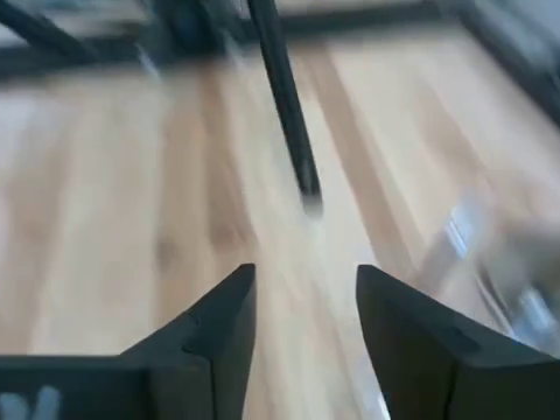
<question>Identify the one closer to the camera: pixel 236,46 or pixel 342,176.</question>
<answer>pixel 342,176</answer>
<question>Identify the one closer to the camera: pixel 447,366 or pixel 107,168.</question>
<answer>pixel 447,366</answer>
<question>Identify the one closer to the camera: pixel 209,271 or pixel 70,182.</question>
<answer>pixel 209,271</answer>
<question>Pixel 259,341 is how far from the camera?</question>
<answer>around 0.264 meters</answer>
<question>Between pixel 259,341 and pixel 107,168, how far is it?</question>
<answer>around 0.230 meters</answer>
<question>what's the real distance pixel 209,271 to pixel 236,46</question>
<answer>around 0.312 meters</answer>
